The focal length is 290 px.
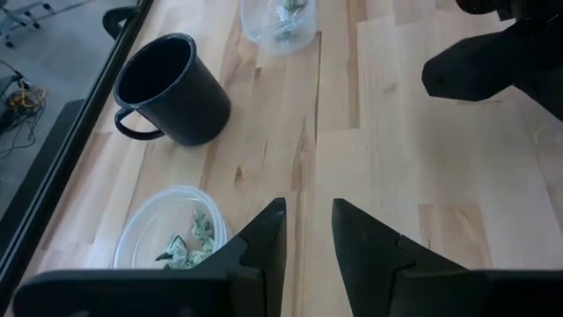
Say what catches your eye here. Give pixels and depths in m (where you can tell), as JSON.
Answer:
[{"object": "round clear tub", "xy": [180, 231]}, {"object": "black mug", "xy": [171, 88], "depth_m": 0.269}]

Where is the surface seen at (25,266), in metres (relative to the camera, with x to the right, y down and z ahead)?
(-0.319, 0.130, 0.349)

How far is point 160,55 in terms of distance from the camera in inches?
12.78

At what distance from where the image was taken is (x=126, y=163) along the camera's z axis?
377 mm

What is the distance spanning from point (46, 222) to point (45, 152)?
2.013 metres

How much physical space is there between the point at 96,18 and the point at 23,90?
0.913 m

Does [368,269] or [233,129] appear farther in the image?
[233,129]

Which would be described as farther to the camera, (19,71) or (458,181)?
(19,71)

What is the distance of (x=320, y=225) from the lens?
250 mm

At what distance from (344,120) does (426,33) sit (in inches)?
5.30

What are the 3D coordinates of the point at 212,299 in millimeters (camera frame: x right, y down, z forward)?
(-9, 18, 36)

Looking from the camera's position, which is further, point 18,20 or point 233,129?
point 18,20

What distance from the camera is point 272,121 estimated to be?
1.064 ft

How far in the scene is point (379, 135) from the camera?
271 mm

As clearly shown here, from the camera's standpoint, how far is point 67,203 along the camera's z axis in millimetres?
380

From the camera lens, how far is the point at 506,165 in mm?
222

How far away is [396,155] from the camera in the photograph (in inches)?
10.09

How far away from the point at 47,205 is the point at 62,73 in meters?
2.630
